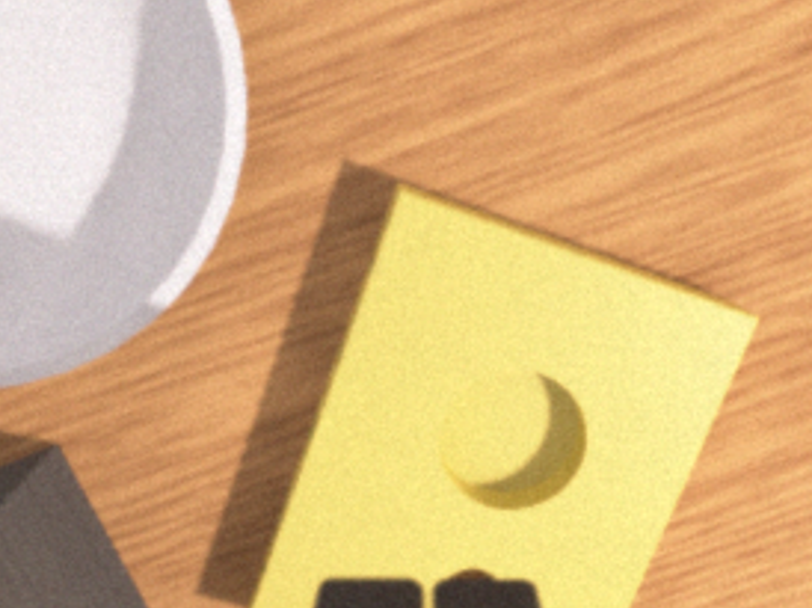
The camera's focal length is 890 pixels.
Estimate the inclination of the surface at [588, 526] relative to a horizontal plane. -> About 0°.
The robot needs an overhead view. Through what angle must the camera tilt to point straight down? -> About 14°.
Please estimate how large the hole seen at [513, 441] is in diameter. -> About 3 centimetres.
